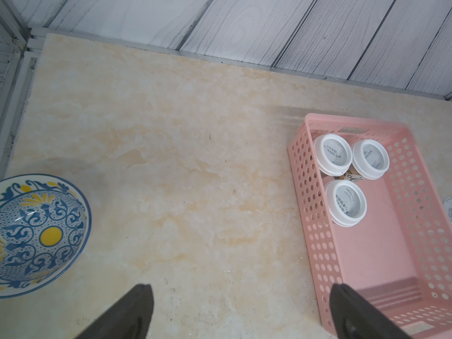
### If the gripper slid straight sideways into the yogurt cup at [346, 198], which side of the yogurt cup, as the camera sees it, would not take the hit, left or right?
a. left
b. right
b.

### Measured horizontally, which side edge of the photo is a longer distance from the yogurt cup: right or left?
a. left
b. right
a.

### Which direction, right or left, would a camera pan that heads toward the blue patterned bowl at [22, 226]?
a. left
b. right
a.

